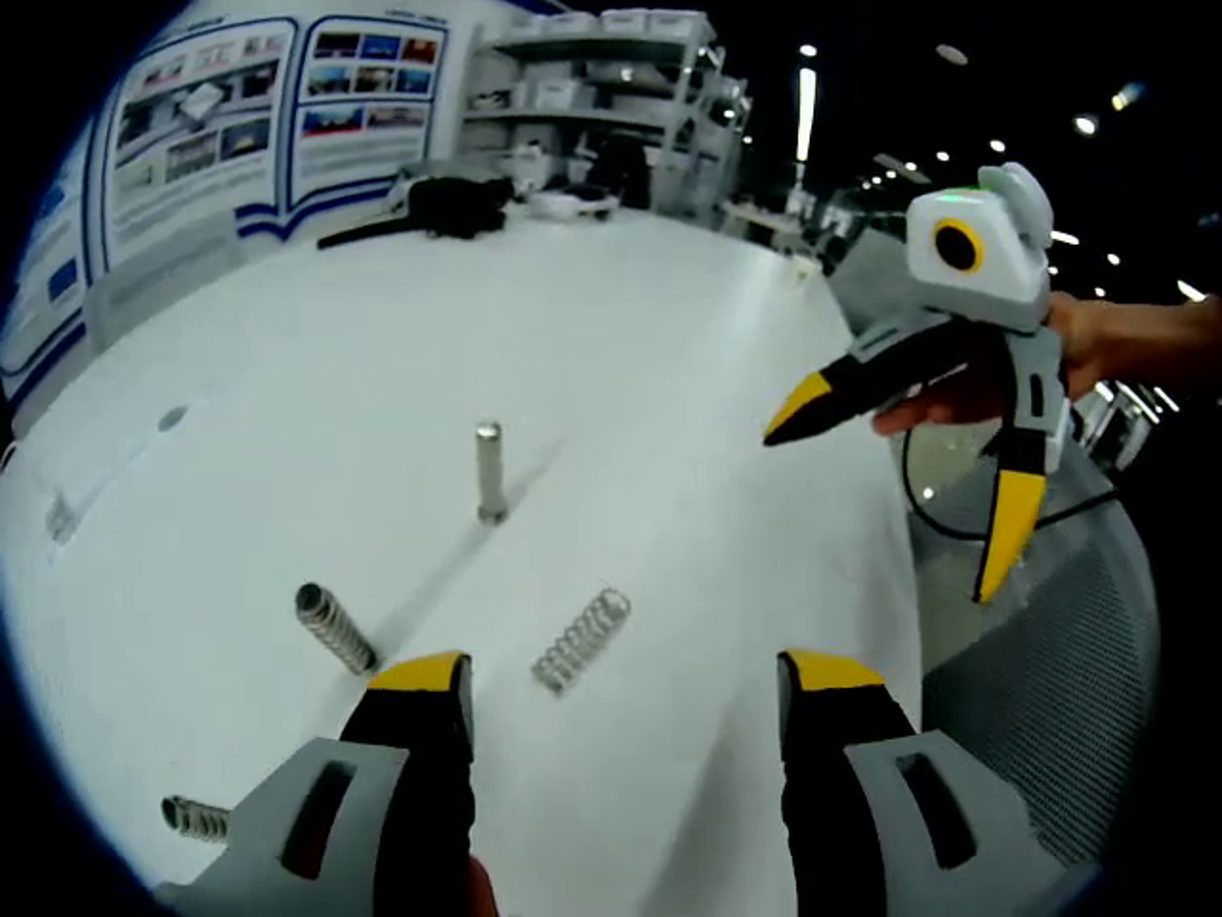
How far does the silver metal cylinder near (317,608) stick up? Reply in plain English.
The silver metal cylinder near (317,608) stands 5.6 cm high.
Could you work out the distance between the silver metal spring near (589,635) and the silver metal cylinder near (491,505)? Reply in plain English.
As the crow flies, the silver metal spring near (589,635) to the silver metal cylinder near (491,505) is 7.9 cm.
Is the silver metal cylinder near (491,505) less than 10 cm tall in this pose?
Yes.
